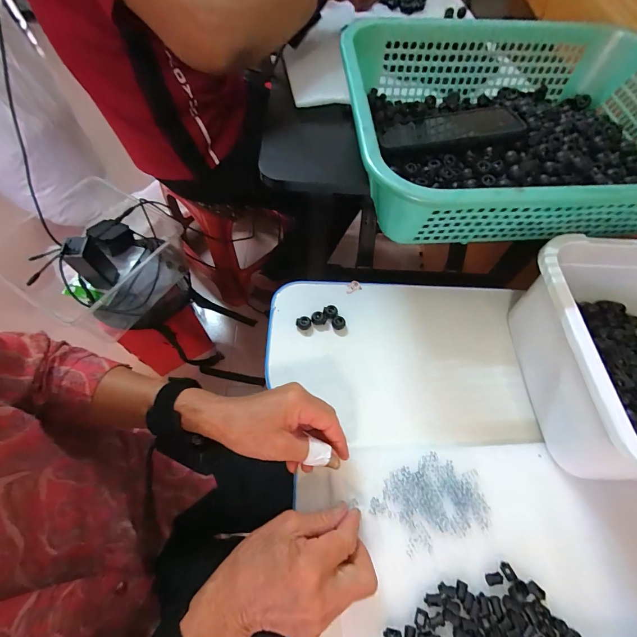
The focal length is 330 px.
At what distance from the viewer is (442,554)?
1.006 feet

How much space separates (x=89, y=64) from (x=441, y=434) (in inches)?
31.20

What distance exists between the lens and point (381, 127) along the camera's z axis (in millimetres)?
445

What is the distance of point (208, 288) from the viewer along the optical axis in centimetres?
118.2

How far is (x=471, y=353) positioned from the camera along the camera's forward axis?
0.421 meters

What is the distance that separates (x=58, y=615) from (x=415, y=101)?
2.112 ft

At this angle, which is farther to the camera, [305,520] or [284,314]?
[284,314]

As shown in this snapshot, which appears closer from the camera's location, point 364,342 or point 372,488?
point 372,488

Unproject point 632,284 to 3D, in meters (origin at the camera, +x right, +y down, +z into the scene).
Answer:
(0.373, -0.040, 0.387)

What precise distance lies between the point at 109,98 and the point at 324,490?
0.750 meters

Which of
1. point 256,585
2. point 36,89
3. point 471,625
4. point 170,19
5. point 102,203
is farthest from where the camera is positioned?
point 102,203

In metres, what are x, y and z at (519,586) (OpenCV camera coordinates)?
(0.181, 0.242, 0.294)

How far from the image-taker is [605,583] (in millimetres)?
302

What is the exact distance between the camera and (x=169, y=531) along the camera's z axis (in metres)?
0.402

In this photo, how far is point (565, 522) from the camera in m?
0.324

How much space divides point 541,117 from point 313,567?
52.7 centimetres

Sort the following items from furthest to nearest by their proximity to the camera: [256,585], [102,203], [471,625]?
[102,203] > [471,625] > [256,585]

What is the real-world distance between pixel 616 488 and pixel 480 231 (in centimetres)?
30.0

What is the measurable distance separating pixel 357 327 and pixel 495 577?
282mm

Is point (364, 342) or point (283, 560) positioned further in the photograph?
point (364, 342)

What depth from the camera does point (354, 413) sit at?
37.9cm

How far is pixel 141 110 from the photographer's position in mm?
612

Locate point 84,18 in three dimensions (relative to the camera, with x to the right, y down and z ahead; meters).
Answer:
(-0.350, -0.448, 0.487)
